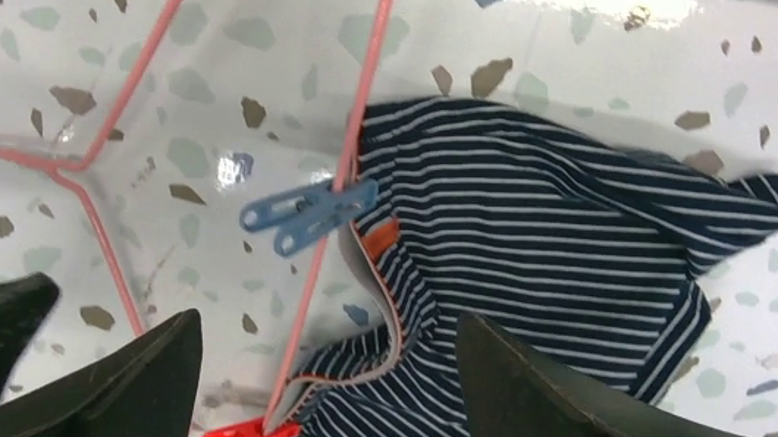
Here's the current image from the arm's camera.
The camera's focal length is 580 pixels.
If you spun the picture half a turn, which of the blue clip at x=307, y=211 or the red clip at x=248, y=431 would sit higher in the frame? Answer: the red clip
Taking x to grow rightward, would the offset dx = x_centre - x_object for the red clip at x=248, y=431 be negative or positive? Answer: positive
